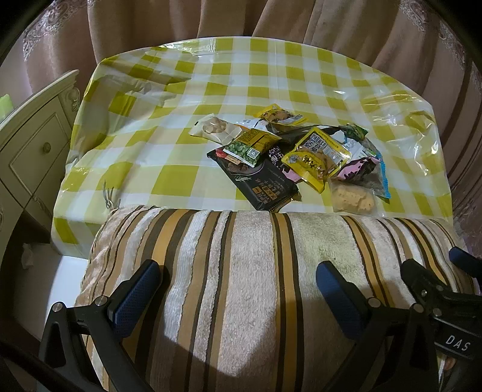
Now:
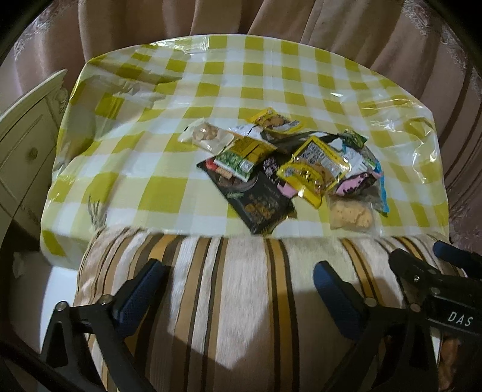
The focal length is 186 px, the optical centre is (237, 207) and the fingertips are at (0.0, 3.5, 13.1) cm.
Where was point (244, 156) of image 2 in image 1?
[251, 145]
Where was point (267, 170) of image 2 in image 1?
[272, 157]
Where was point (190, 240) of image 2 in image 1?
[201, 214]
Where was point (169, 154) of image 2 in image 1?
[181, 146]
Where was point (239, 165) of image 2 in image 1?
[247, 153]
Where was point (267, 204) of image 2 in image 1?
[273, 187]
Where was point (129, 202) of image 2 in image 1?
[143, 187]
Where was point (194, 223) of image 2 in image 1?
[205, 204]
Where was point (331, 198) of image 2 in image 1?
[333, 183]
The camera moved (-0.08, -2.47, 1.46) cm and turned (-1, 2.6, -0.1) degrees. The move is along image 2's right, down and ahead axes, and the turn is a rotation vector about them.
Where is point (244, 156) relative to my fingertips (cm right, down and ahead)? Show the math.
Same point in image 1: (251, 145)
Lens distortion: too large to triangulate
Depth by eye ≈ 22.6 cm
Right of the camera ≈ 0.9 cm
Down from the camera ≈ -6.4 cm
Offset = (right, down, depth) - fingertips = (0.9, -6.4, 22.6) - (0.0, 3.5, 13.1) = (0.9, -9.9, 9.5) cm
Is that point where the fingertips would close? no
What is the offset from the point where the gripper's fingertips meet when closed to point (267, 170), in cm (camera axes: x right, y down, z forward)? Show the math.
Same point in image 1: (272, 157)
Lens distortion: small
Corrected for the turn = (272, 157) rotated by (1, -2.6, 0.1) degrees = (264, 154)
Disparity in y = 154 - 170 = -16 px
Pixels from centre = 154 - 207 = -53 px
Depth = (focal length * move down - pixels from centre * move ahead) / disparity = (186 * (-2.47) - (-53) * 1.46) / (-16) = (-459.42 - (-77.38)) / (-16) = -382.04 / (-16) = 23.9 cm
Right of the camera ≈ 3.9 cm
Down from the camera ≈ -5.0 cm
Offset = (right, down, depth) - fingertips = (3.9, -5.0, 23.9) - (0.0, 3.5, 13.1) = (3.9, -8.5, 10.8) cm
Is that point where the fingertips would close? no
